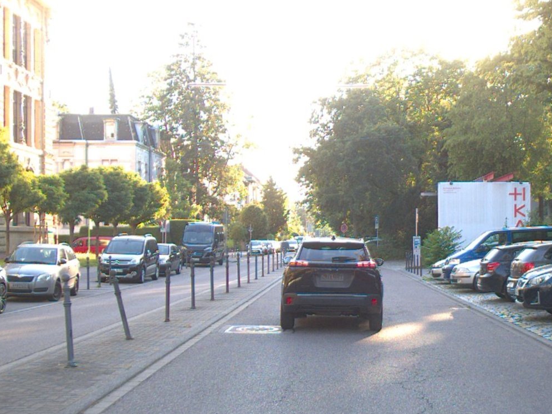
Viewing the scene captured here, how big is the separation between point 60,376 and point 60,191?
38.4 m

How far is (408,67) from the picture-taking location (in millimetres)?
77566

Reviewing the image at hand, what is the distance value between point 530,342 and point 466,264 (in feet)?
46.0

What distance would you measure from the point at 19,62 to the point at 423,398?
5388cm

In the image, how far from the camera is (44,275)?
25.0 meters

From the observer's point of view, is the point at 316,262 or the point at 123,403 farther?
the point at 316,262

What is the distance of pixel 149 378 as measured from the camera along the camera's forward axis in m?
10.2

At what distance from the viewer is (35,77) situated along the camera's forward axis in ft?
198

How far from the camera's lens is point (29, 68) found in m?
60.5

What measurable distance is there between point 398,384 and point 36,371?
14.0ft

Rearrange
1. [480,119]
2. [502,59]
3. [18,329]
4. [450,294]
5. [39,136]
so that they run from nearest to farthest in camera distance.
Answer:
1. [18,329]
2. [502,59]
3. [450,294]
4. [480,119]
5. [39,136]

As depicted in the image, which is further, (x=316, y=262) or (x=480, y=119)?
(x=480, y=119)

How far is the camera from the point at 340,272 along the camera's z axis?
14356 millimetres

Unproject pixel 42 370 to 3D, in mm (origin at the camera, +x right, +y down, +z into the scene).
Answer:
(-2692, 1819, 10684)

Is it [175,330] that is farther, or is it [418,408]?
[175,330]

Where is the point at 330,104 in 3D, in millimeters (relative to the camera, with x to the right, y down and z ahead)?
(4310, -7669, 70371)

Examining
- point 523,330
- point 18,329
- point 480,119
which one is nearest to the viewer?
point 523,330

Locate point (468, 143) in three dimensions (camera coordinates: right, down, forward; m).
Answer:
(10.77, -3.44, 49.61)

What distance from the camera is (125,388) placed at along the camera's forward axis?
9.46 meters

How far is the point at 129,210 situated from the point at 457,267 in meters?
34.6

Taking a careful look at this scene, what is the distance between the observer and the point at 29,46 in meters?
60.5

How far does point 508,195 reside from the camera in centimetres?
3835

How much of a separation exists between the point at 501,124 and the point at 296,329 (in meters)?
35.3
